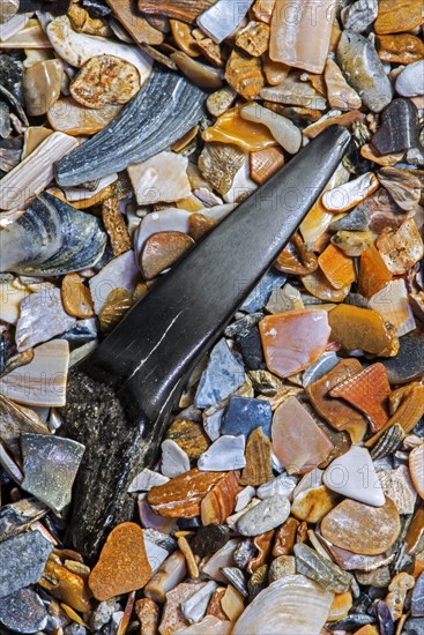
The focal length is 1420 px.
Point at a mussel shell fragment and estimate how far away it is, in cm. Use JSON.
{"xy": [136, 129], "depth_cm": 8.9}
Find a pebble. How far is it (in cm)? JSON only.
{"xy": [364, 71], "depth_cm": 8.9}
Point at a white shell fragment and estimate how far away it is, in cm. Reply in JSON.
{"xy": [93, 47], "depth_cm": 8.9}
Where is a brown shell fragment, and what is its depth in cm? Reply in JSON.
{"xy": [362, 527], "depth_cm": 8.6}
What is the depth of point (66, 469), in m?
0.09
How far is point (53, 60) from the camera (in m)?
0.09
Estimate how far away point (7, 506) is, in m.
0.09
